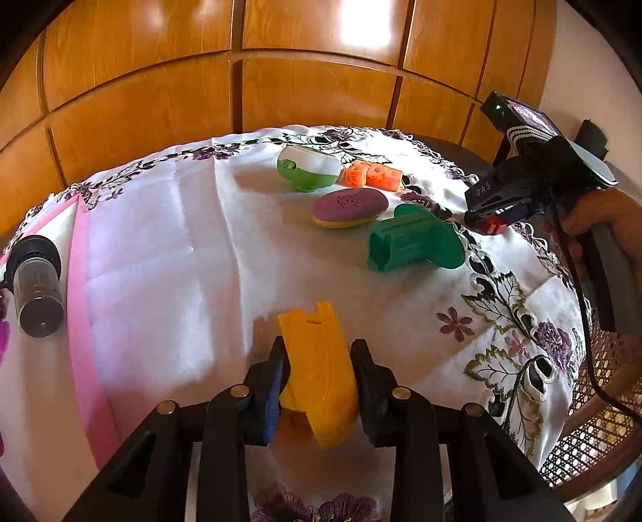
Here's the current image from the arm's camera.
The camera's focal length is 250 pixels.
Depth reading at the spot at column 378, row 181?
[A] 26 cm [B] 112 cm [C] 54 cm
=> [A] 26 cm
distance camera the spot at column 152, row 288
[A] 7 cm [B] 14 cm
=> [B] 14 cm
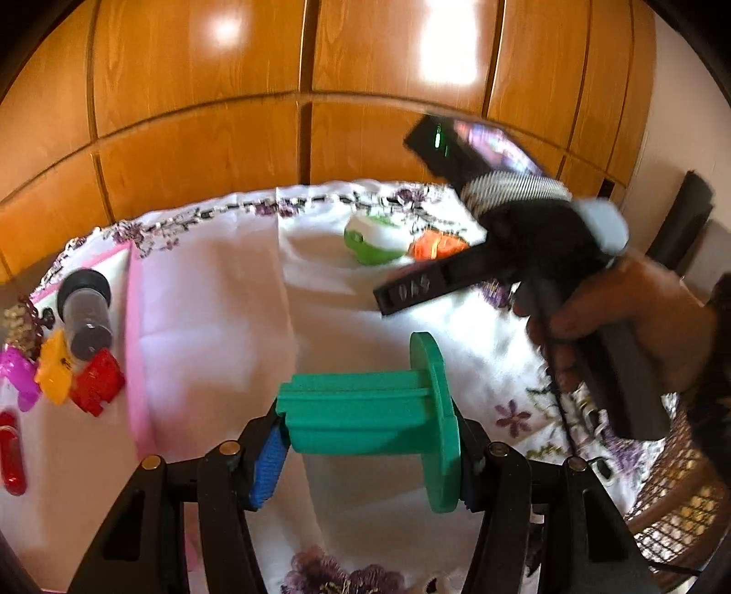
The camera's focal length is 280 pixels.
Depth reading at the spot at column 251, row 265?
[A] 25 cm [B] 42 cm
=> [A] 25 cm
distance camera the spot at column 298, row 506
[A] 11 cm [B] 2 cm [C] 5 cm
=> [A] 11 cm
